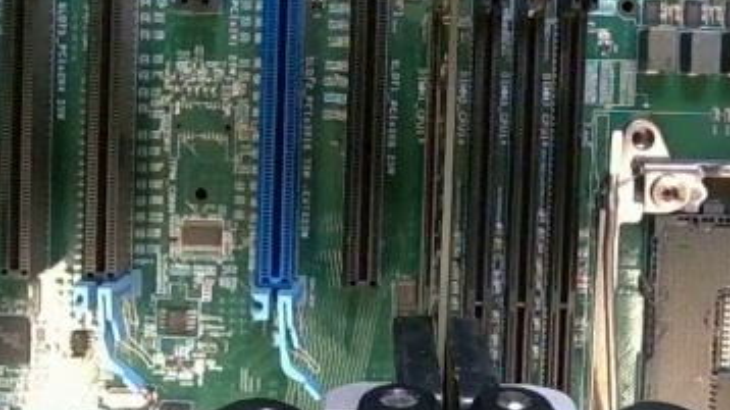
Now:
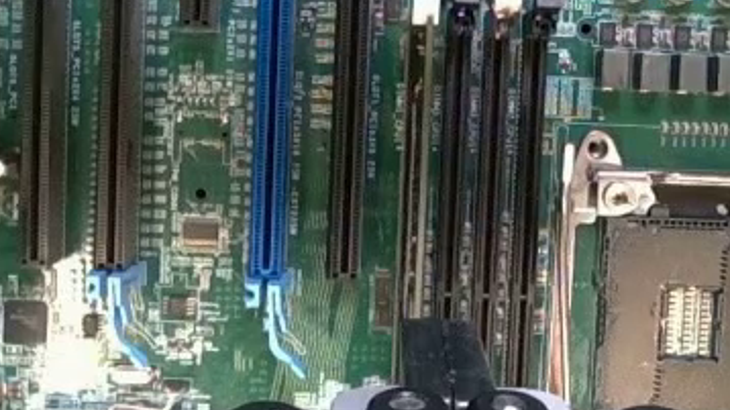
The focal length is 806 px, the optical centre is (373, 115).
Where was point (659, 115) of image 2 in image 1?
[710, 101]
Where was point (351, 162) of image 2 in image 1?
[369, 156]
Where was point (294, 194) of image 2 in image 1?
[305, 193]
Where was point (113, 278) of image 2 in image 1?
[103, 289]
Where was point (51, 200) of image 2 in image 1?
[35, 203]
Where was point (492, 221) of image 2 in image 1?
[527, 221]
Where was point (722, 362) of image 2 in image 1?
out of view
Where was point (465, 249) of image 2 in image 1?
[497, 253]
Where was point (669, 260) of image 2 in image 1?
[724, 262]
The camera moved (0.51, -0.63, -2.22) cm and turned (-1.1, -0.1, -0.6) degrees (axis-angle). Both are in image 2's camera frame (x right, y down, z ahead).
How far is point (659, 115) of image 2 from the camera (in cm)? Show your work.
In image 1: (710, 101)
Lens distortion: small
Without the rotation = (710, 101) rotated by (1.1, 0.1, 0.6) degrees = (712, 89)
Parallax in x = 712 − 659 = 53 px
Pixels from centre = 712 − 373 = 339 px
Depth = (focal length × move right − pixels from centre × move ahead) / parallax = (806 × 0.51 − 339 × (-2.22)) / 53 = (411.06 − (-752.58)) / 53 = 1163.64 / 53 = 22.0 cm
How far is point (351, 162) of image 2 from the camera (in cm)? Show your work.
In image 1: (369, 156)
Lens distortion: small
Without the rotation = (369, 156) rotated by (1.1, 0.1, 0.6) degrees = (370, 140)
Parallax in y = 140 − 162 = -22 px
Pixels from centre = 140 − 115 = 25 px
Depth = (focal length × move down − pixels from centre × move ahead) / parallax = (806 × (-0.63) − 25 × (-2.22)) / (-22) = (-507.78 − (-55.5)) / (-22) = -452.28 / (-22) = 20.6 cm
